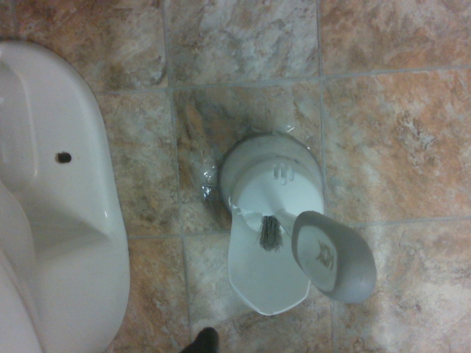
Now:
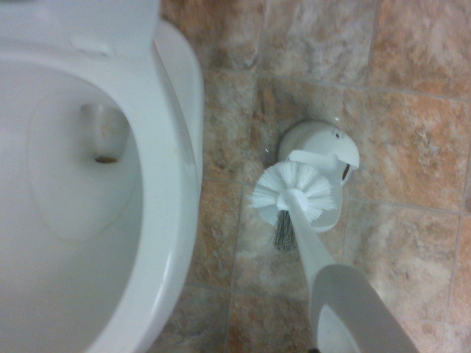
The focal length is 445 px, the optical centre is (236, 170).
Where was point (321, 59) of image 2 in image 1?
[254, 51]
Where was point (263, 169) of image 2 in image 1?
[204, 211]
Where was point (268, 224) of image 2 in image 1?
[227, 280]
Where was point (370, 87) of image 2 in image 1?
[326, 76]
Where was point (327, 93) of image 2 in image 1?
[270, 95]
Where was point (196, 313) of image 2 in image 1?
out of view
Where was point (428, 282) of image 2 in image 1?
[447, 311]
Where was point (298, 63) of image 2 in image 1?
[222, 62]
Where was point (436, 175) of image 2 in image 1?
[436, 173]
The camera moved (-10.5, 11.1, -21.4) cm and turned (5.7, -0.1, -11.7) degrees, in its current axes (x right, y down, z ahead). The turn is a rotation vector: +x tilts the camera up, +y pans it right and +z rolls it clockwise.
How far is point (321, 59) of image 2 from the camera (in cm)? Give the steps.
In image 1: (254, 51)
Lens distortion: small
Corrected for the turn = (254, 51) rotated by (-5.7, 0.1, 11.7) degrees = (273, 103)
Parallax in x = 273 - 321 = -48 px
Pixels from centre = 273 - 236 = 37 px
Depth = (focal length × move right - pixels from centre × move ahead) / parallax = (445 × (-10.5) - 37 × (-21.4)) / (-48) = (-4672.5 - (-791.8)) / (-48) = -3880.7 / (-48) = 80.8 cm
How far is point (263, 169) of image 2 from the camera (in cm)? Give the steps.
In image 1: (204, 211)
Lens distortion: small
Corrected for the turn = (204, 211) rotated by (-5.7, 0.1, 11.7) degrees = (192, 248)
Parallax in y = 248 - 169 = 79 px
Pixels from centre = 248 - 170 = 78 px
Depth = (focal length × move down - pixels from centre × move ahead) / parallax = (445 × 11.1 - 78 × (-21.4)) / 79 = (4939.5 - (-1669.2)) / 79 = 6608.7 / 79 = 83.7 cm
